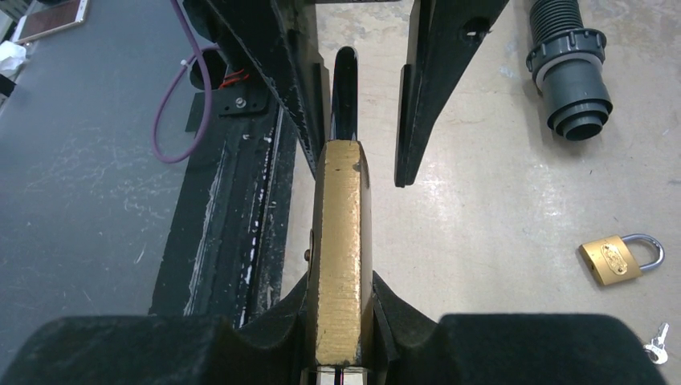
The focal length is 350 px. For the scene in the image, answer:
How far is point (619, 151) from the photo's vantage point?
1.093ft

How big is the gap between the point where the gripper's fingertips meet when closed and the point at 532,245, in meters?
0.244

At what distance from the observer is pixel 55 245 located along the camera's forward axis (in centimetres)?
44.0

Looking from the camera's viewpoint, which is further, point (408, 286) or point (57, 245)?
point (57, 245)

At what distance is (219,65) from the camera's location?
1.580ft

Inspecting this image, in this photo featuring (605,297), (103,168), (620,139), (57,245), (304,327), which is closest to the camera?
(304,327)

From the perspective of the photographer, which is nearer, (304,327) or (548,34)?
(304,327)

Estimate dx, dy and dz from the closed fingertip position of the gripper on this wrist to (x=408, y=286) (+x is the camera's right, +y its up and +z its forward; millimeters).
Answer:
(60, -49, 182)

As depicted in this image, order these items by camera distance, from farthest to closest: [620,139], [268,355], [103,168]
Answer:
[103,168], [620,139], [268,355]

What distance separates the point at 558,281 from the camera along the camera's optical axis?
0.301 meters

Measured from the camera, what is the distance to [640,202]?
311mm

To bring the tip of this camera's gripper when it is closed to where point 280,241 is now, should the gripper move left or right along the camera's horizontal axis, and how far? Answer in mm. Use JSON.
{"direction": "left", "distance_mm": 69}

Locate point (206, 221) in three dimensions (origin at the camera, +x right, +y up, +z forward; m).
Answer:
(-0.161, -0.029, 0.402)

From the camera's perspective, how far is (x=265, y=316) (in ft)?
0.288

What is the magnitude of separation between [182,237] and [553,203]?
39.4 centimetres

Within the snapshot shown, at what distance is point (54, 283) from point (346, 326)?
0.501 m

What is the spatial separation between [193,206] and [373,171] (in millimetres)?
218

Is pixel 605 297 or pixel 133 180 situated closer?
pixel 605 297

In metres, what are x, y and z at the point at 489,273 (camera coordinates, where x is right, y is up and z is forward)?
(0.130, -0.070, 0.316)

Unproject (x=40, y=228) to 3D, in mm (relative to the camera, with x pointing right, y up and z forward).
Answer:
(-407, -42, 458)

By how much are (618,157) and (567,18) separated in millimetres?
148

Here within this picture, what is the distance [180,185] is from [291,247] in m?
0.174

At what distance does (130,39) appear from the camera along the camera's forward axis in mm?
588

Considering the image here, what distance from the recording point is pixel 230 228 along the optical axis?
395 millimetres

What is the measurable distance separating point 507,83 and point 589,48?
0.087 metres

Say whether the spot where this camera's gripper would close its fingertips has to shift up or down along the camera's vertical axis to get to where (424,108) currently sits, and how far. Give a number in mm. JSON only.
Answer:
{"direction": "up", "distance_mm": 67}

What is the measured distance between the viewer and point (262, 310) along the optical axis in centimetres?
35.3
